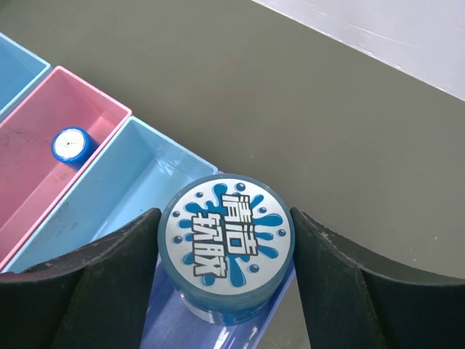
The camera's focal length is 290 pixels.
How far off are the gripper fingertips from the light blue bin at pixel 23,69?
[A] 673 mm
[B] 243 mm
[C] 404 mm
B
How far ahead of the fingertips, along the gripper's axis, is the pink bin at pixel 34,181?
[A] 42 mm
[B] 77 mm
B
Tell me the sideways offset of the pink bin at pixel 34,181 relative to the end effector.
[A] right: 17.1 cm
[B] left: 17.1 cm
B
